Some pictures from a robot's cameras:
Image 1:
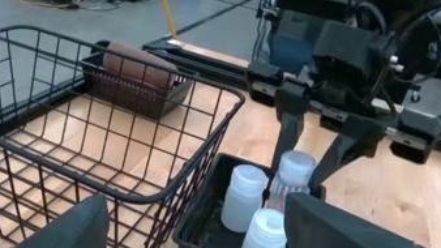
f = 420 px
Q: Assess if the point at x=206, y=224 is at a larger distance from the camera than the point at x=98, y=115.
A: No.
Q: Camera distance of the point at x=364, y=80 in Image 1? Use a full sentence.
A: By my estimate, the point at x=364, y=80 in Image 1 is 15.6 in from the camera.
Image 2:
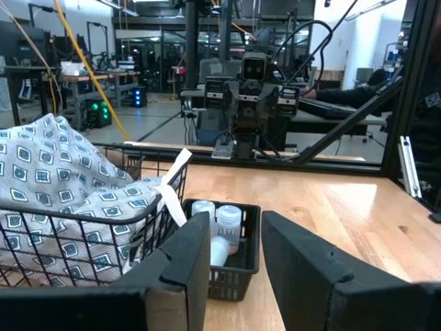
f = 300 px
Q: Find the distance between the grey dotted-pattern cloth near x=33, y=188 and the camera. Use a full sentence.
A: Seen from the camera, the grey dotted-pattern cloth near x=33, y=188 lies at a depth of 14.0 in.
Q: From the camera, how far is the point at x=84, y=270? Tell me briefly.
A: The depth of the point at x=84, y=270 is 11.6 in.
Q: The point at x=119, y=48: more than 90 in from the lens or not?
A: Yes.
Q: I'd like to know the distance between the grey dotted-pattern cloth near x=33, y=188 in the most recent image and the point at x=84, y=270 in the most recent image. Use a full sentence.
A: A straight line from the grey dotted-pattern cloth near x=33, y=188 in the most recent image to the point at x=84, y=270 in the most recent image would be 5.3 in long.
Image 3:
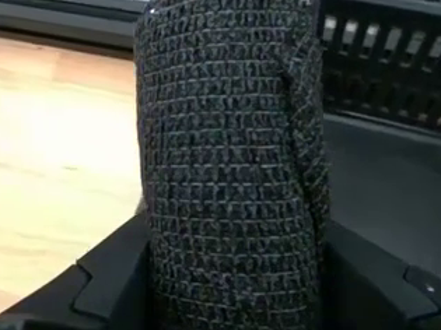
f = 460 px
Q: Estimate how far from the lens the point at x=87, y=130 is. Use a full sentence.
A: The z-distance from the camera to the point at x=87, y=130 is 7.6 in.
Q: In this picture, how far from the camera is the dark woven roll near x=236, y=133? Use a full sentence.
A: The camera is separated from the dark woven roll near x=236, y=133 by 3.0 in.
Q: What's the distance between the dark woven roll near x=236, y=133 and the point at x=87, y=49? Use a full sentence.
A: distance from the dark woven roll near x=236, y=133 to the point at x=87, y=49 is roughly 6.1 in
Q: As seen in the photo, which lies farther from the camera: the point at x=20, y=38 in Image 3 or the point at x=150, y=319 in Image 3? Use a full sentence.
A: Between the point at x=20, y=38 in Image 3 and the point at x=150, y=319 in Image 3, the one lying at greater depth is the point at x=20, y=38 in Image 3.
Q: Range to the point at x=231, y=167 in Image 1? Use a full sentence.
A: The point at x=231, y=167 in Image 1 is at a depth of 17.8 in.
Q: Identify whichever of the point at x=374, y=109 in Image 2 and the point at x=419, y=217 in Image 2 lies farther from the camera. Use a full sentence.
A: Of the point at x=374, y=109 in Image 2 and the point at x=419, y=217 in Image 2, the one with the larger depth is the point at x=374, y=109 in Image 2.
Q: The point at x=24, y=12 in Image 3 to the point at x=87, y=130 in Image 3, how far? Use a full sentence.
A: distance from the point at x=24, y=12 in Image 3 to the point at x=87, y=130 in Image 3 is roughly 2.5 in
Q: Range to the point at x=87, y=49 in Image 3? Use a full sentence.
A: The camera is separated from the point at x=87, y=49 in Image 3 by 8.2 in.
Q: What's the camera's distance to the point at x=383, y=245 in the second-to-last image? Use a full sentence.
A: The range from the camera to the point at x=383, y=245 in the second-to-last image is 18.0 in.
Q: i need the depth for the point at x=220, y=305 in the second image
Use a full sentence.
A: The estimated depth of the point at x=220, y=305 in the second image from the camera is 12.8 in.
